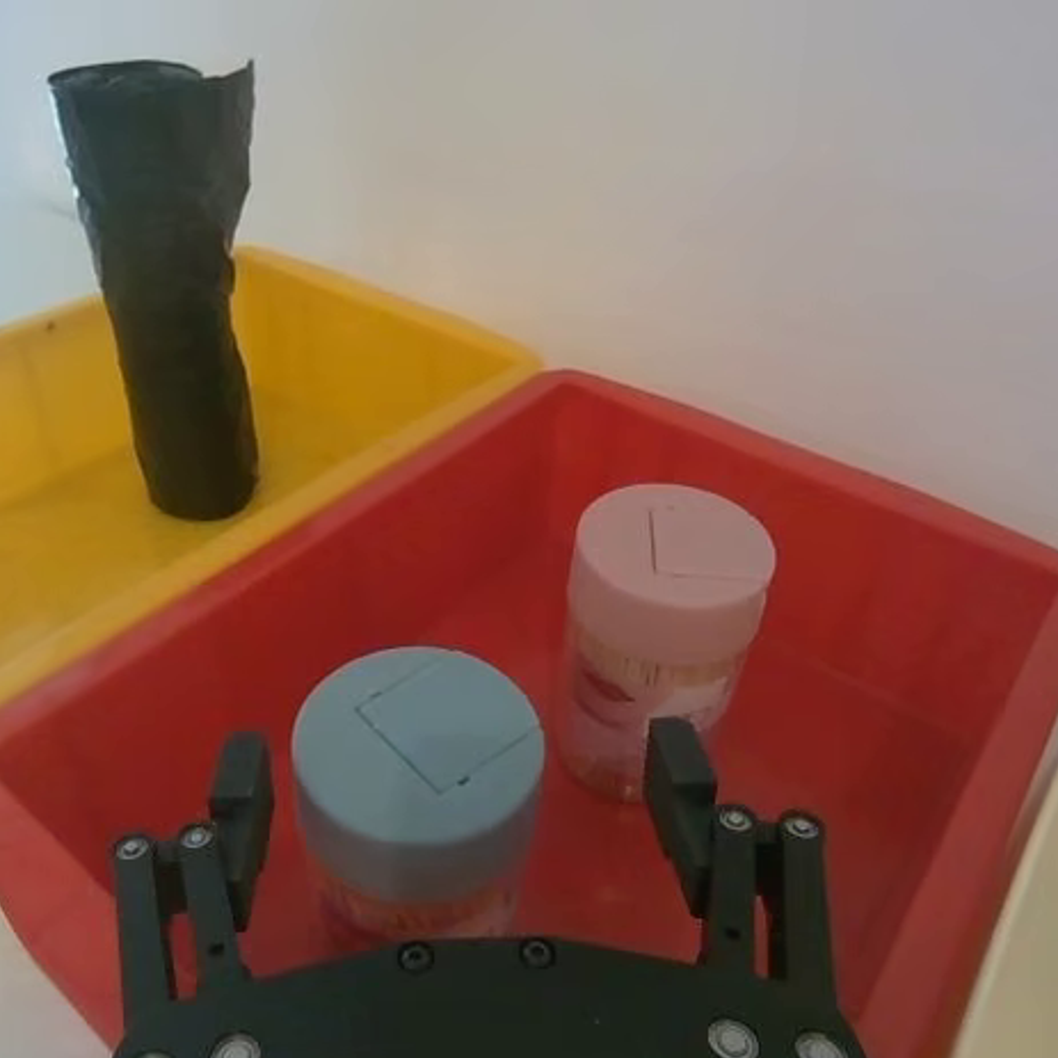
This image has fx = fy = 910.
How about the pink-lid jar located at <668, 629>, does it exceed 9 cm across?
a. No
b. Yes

a. No

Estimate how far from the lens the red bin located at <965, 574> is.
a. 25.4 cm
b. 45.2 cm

a. 25.4 cm

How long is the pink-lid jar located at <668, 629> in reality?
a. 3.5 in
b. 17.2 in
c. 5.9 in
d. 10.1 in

a. 3.5 in

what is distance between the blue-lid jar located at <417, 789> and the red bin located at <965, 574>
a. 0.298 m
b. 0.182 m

b. 0.182 m

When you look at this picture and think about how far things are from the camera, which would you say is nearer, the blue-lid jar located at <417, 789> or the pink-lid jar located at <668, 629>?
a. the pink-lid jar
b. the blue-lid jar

b. the blue-lid jar

